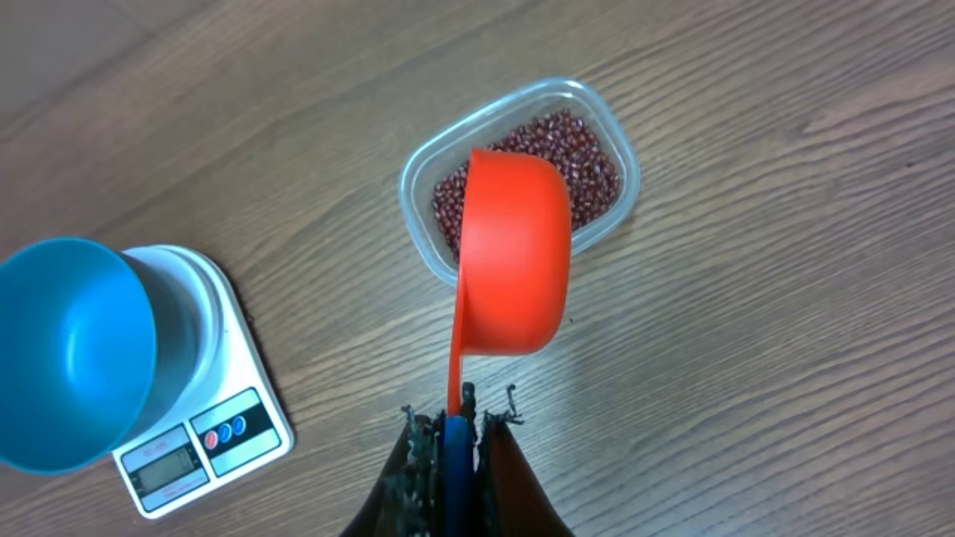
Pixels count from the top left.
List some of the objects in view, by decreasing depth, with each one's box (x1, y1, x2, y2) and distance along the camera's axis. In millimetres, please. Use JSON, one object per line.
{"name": "blue bowl", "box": [0, 239, 195, 473], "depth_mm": 411}
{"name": "white kitchen scale", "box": [112, 245, 294, 519], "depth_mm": 403}
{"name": "dark red beans", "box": [433, 109, 621, 260], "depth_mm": 356}
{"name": "clear plastic container", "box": [398, 78, 640, 285], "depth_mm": 355}

